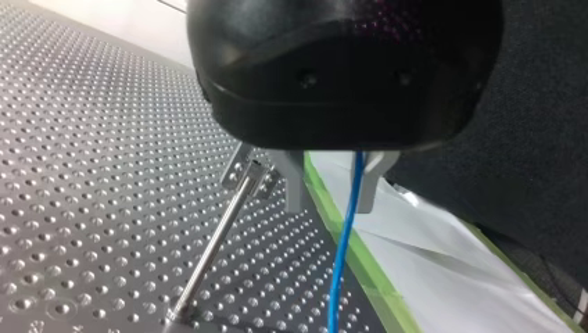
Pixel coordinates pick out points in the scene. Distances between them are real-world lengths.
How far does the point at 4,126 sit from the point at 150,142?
0.141 m

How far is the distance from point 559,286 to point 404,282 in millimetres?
473

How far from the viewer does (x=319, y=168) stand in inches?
27.38

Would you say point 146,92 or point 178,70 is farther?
point 178,70

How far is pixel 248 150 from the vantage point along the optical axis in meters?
0.235

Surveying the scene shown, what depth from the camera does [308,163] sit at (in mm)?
687

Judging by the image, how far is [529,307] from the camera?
637 millimetres

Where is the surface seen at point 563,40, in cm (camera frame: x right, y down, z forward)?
(46.8, -24.5, 74.6)

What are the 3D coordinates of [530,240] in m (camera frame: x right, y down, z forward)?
(0.457, 0.121, 0.834)

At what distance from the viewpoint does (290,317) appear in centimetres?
33.7

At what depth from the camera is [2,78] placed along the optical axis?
0.441 m

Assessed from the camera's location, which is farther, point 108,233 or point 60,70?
point 60,70

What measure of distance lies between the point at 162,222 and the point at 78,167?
9.1cm

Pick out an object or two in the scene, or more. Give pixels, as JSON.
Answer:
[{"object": "cable", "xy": [346, 243]}]

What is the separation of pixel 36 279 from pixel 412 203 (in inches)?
28.30

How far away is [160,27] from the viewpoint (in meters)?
0.955

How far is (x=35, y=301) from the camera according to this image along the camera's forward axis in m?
0.240

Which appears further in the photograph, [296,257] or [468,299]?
[468,299]
